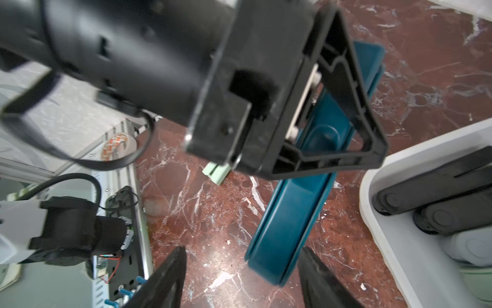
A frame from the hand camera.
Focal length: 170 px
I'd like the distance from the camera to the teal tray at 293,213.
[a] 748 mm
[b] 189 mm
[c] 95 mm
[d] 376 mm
[c]
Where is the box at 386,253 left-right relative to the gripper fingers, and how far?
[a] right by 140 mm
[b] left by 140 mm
[a]
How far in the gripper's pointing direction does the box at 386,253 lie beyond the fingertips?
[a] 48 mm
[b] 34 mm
[a]
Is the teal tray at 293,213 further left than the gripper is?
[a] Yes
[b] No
[b]
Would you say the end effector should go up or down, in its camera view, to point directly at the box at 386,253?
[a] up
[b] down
[b]
